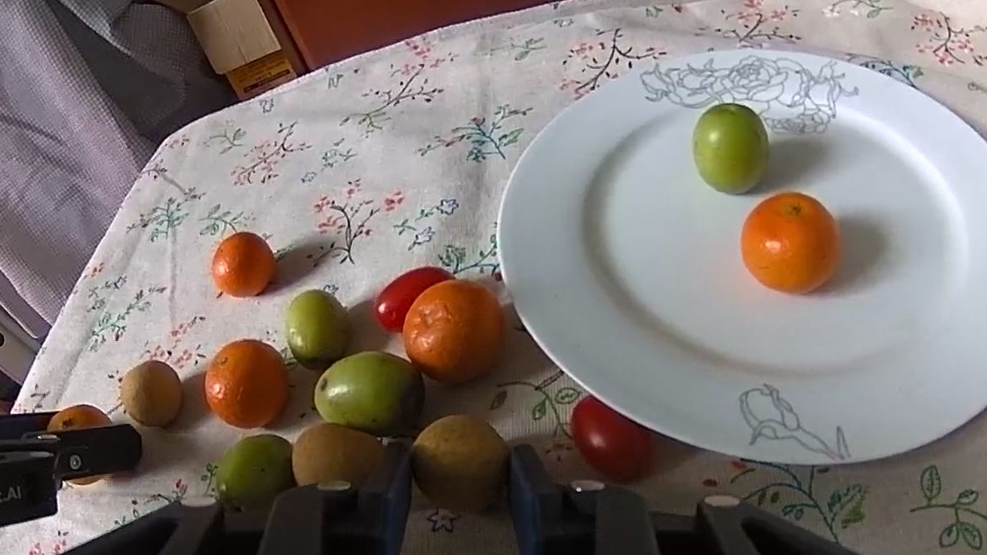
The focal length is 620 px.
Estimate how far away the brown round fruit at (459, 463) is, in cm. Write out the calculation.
Physical span ≈ 2.3 cm
Opposite edges: (459, 415), (459, 513)
Apparent span = 513 - 415 = 98 px
Depth = focal length × physical span / apparent span = 620 × 2.3 / 98 = 14.6 cm
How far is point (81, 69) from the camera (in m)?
0.451
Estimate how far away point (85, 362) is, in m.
0.288
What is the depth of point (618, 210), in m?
0.226
